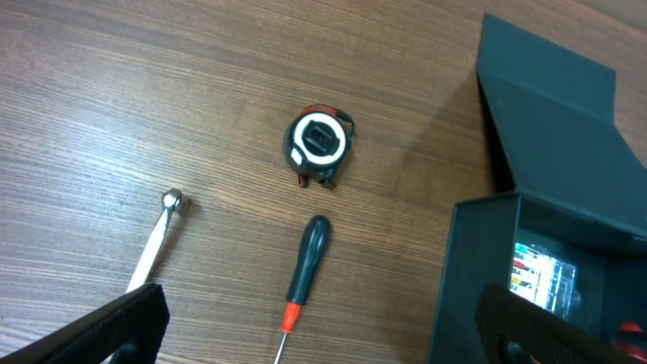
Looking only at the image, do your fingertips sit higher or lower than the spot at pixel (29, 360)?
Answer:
higher
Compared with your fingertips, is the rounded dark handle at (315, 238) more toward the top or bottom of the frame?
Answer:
top
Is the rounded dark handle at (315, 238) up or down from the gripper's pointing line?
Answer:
down
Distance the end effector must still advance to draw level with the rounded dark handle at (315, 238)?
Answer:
about 158 mm
